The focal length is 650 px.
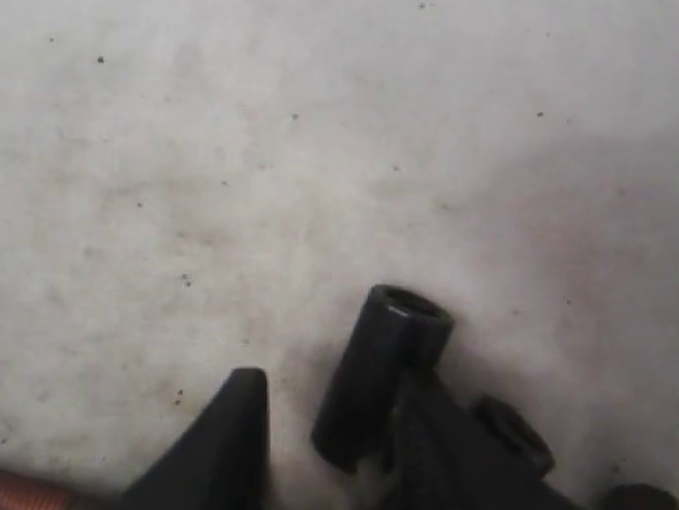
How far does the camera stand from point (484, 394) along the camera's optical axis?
137 mm

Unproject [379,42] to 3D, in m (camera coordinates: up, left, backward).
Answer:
(0.042, -0.008, -0.128)

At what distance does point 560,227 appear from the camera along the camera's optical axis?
5.15 inches

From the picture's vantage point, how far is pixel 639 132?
126mm

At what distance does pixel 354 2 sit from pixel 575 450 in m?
0.10

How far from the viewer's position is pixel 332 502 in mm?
146

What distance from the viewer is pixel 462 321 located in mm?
136

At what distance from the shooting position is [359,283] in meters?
0.14

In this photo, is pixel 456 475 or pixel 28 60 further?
pixel 28 60

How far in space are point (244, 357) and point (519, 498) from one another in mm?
77

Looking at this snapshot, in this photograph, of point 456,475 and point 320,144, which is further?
point 320,144

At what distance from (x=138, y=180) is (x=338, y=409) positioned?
0.06 m

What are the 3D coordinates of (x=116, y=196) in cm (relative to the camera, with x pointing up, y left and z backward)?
(1.2, 4.7, -13.8)

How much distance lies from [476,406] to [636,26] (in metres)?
0.08

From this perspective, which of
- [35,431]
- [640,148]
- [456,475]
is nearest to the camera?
[456,475]

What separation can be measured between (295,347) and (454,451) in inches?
2.31

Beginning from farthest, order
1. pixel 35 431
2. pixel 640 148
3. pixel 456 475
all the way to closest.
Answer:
pixel 35 431, pixel 640 148, pixel 456 475

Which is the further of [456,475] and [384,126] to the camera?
[384,126]

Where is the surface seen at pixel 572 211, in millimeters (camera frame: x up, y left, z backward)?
(9, -46, -130)

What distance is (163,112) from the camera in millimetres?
134

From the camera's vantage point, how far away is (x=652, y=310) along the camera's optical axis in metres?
0.13

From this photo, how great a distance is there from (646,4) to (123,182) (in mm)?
109

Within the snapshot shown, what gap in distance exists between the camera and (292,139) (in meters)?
0.13
